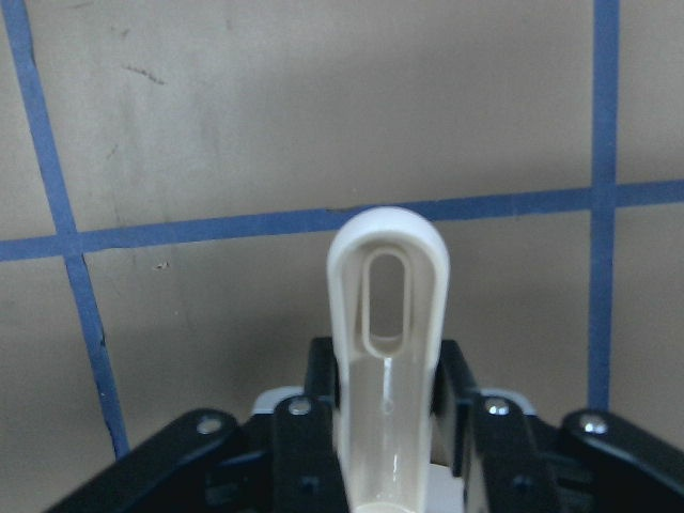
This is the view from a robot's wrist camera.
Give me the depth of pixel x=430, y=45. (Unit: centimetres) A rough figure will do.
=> 20
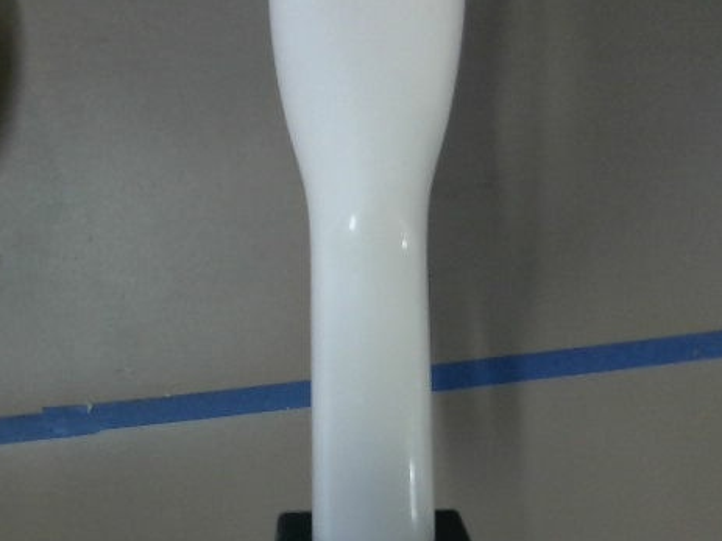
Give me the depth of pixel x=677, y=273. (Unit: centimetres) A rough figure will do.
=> 24
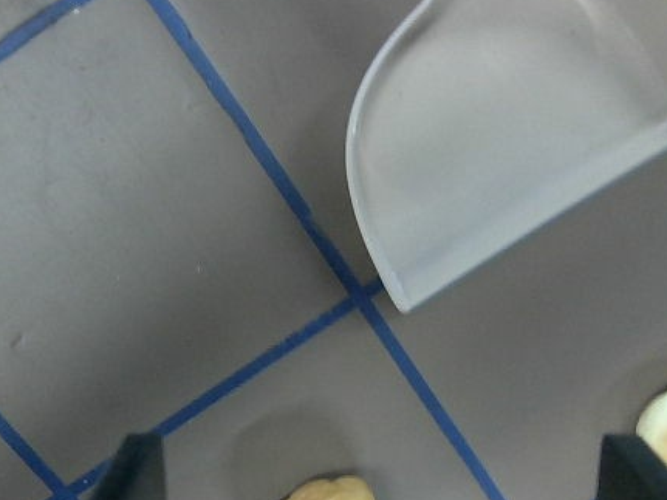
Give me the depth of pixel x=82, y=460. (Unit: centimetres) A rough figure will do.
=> 46
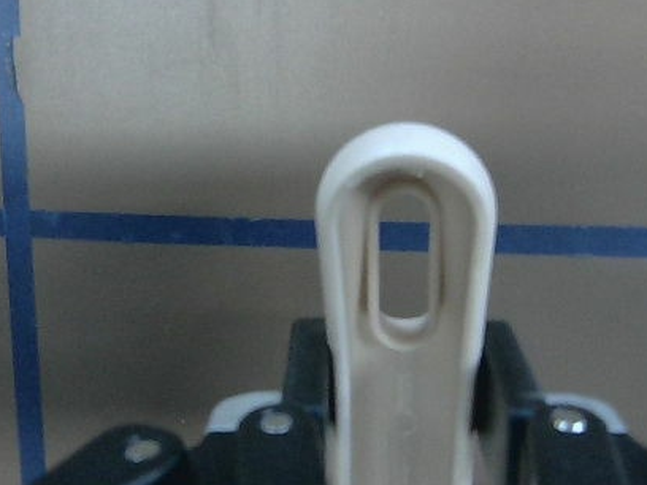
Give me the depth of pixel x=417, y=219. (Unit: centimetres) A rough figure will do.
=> 24
